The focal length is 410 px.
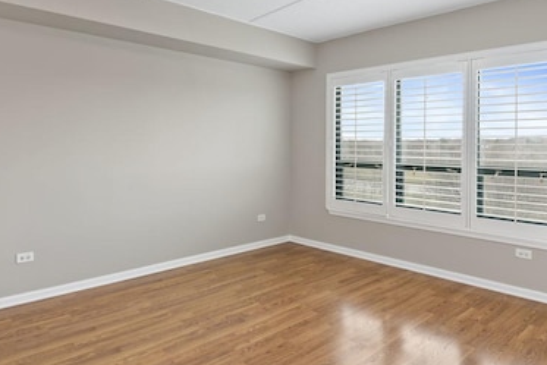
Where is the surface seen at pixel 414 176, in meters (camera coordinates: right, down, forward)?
(1.55, -0.08, 4.53)

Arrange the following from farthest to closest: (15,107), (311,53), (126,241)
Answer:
1. (311,53)
2. (126,241)
3. (15,107)

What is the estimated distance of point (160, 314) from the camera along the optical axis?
342cm

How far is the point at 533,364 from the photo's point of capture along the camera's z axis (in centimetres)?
271

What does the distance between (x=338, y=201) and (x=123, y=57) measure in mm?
3077

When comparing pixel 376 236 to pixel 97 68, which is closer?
pixel 97 68

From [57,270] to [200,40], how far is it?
8.54ft

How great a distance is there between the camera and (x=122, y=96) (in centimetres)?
405

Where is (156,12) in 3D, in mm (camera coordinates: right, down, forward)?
(-1110, -1610, 3709)

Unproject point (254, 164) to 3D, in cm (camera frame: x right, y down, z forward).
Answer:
(-26, -25, 540)

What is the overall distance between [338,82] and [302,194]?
1616 mm

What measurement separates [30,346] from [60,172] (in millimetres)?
1524

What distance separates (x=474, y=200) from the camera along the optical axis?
407 cm

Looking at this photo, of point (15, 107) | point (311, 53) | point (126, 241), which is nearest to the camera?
point (15, 107)

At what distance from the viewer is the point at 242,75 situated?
513 centimetres

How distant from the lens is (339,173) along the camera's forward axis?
17.4 ft

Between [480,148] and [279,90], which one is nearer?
[480,148]

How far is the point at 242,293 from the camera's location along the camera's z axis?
12.8 feet

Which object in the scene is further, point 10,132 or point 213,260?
point 213,260

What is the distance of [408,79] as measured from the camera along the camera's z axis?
4491mm

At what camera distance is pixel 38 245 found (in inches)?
144

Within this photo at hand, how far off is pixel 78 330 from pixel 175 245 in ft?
5.31

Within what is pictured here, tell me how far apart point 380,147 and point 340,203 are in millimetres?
913
